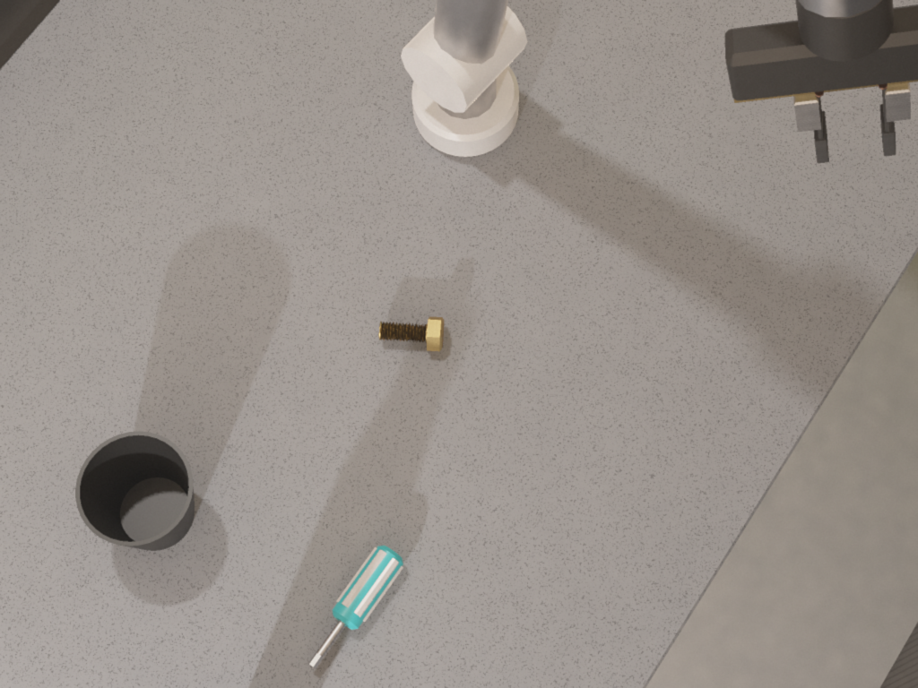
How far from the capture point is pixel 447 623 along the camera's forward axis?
1142 mm

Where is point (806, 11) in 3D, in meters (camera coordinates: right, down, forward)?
(0.176, -0.169, 0.777)

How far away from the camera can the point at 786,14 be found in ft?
4.30

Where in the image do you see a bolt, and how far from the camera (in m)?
[415, 332], 1.202 m

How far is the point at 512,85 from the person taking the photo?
4.115ft

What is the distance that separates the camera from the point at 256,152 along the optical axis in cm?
127.7

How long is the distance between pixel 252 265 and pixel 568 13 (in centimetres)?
35.0

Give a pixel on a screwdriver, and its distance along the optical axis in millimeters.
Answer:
(362, 595), 1126 millimeters

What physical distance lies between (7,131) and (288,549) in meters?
0.44

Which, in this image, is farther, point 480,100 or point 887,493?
point 887,493

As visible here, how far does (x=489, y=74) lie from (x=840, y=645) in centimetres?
112.1

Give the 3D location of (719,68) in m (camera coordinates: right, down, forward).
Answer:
(0.221, -0.233, 1.296)

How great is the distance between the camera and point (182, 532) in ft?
3.75

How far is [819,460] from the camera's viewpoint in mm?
2078

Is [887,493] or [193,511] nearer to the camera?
[193,511]

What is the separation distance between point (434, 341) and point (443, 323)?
0.02m

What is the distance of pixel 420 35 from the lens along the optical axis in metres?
1.17

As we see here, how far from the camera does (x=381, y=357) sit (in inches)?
47.79

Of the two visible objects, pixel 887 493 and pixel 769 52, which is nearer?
pixel 769 52
